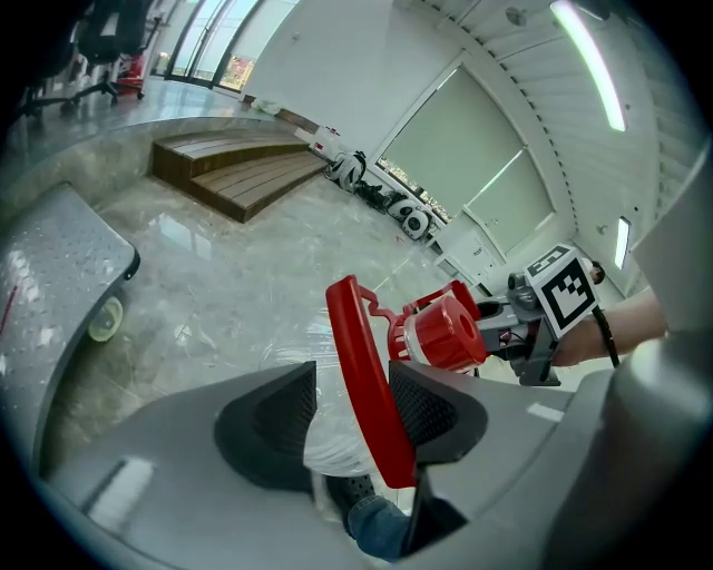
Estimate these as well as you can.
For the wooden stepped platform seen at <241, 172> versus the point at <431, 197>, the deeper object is the point at <431, 197>.
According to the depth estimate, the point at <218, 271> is 51 centimetres from the camera.
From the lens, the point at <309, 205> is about 116 centimetres away.
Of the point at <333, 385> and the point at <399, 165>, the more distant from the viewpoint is the point at <399, 165>.
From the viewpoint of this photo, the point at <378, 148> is 207 centimetres away.
